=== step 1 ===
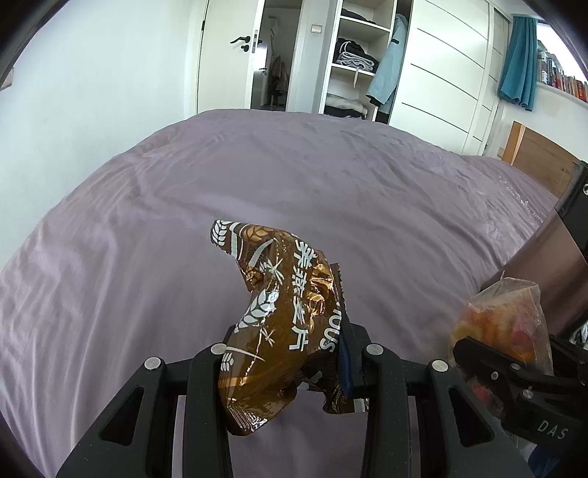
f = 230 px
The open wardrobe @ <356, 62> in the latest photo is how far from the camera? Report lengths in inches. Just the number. 39.5
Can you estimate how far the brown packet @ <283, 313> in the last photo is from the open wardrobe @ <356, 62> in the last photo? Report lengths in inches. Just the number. 60.8
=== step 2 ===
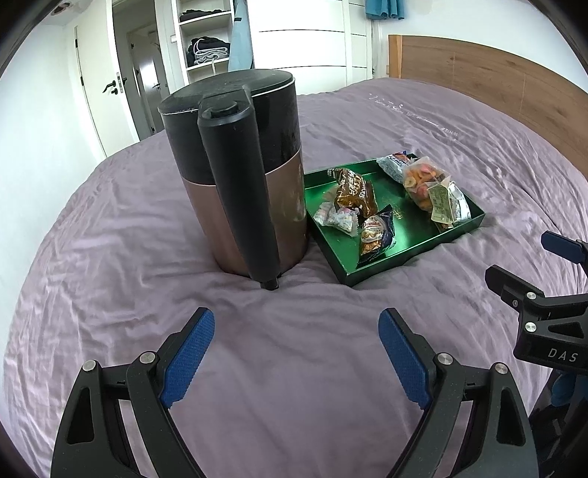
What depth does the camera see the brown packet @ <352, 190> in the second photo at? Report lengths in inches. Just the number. 13.0
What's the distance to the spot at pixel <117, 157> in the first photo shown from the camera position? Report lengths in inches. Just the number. 13.7
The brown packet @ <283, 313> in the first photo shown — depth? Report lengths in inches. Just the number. 2.8
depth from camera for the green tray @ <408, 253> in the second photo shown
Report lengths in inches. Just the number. 10.4
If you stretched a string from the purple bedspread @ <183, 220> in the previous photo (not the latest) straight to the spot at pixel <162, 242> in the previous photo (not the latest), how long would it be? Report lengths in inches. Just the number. 1.4
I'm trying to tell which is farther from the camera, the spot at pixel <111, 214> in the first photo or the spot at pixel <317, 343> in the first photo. spot at pixel <111, 214> in the first photo
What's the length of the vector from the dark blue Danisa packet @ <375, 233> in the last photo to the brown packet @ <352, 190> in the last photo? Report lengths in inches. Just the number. 3.2
